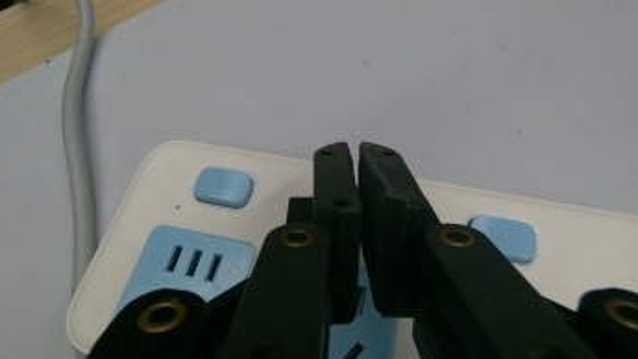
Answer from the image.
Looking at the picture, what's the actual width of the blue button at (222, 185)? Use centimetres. Something like 1.2 cm.
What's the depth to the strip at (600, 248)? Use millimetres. Estimated at 111 mm.
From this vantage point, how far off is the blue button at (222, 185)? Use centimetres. The camera is 12.6 cm from the blue button at (222, 185).
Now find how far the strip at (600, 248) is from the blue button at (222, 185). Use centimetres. The distance is about 11.1 cm.
